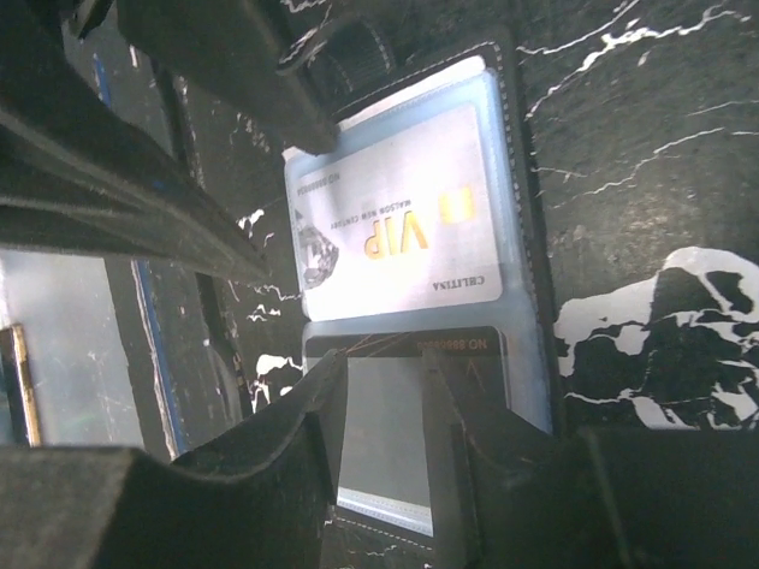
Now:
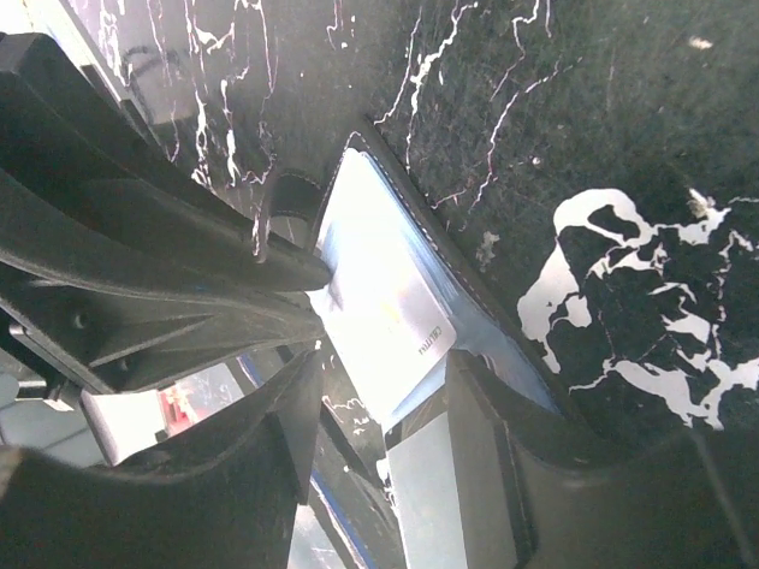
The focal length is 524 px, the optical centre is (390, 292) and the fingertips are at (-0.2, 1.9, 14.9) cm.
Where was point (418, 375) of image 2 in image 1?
[409, 304]
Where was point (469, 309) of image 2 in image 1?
[515, 280]
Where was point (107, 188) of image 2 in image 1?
out of view
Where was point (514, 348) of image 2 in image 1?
[537, 336]
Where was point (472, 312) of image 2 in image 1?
[516, 284]
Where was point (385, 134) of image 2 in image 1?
[525, 67]
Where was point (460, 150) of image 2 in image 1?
[609, 138]
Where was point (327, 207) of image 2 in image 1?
[395, 94]
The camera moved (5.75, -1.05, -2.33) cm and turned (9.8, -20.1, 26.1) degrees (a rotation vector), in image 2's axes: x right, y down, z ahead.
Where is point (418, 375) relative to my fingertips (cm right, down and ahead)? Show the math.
In image 1: (409, 304)
Lens distortion: small
With the camera's turn undone = (409, 304) rotated by (-9.8, 20.1, -26.1) degrees = (625, 342)
Parallax in x = 625 - 418 = 207 px
Pixels from centre = 625 - 390 = 235 px
Depth = (focal length * move right - pixels from centre * move ahead) / parallax = (524 * 5.75 - 235 * (-2.33)) / 207 = (3013 - (-547.55)) / 207 = 3560.55 / 207 = 17.2 cm
Right of the camera = (x - centre x) * depth / focal length = (418 - 390) * 17.2 / 524 = 0.9 cm
Down from the camera = (y - centre y) * depth / focal length = (375 - 292) * 17.2 / 524 = 2.7 cm
From the fingertips = (right, down, depth) - fingertips = (0.9, 2.7, 17.2) - (-0.2, 1.9, 14.9) = (1.1, 0.8, 2.3) cm
Between the fingers? no
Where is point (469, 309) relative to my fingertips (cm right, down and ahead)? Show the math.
In image 1: (515, 280)
Lens distortion: small
With the camera's turn undone = (515, 280) rotated by (-9.8, 20.1, -26.1) degrees = (730, 264)
Parallax in x = 730 - 469 = 261 px
Pixels from centre = 730 - 390 = 340 px
Depth = (focal length * move right - pixels from centre * move ahead) / parallax = (524 * 5.75 - 340 * (-2.33)) / 261 = (3013 - (-792.2)) / 261 = 3805.2 / 261 = 14.6 cm
Right of the camera = (x - centre x) * depth / focal length = (469 - 390) * 14.6 / 524 = 2.2 cm
Down from the camera = (y - centre y) * depth / focal length = (309 - 292) * 14.6 / 524 = 0.5 cm
From the fingertips = (right, down, depth) - fingertips = (2.2, 0.5, 14.6) - (-0.2, 1.9, 14.9) = (2.4, -1.4, -0.3) cm
Between the fingers? maybe
